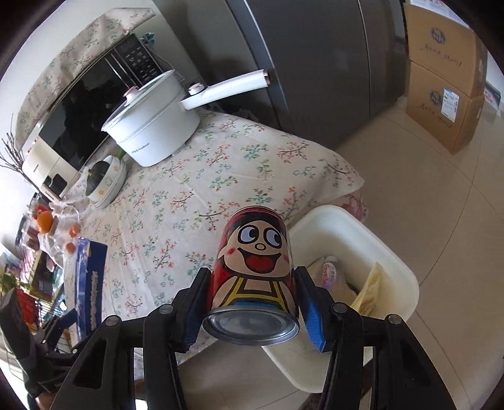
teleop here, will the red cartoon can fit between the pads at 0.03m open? no
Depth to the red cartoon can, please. 0.081m
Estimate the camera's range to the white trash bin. 0.326m
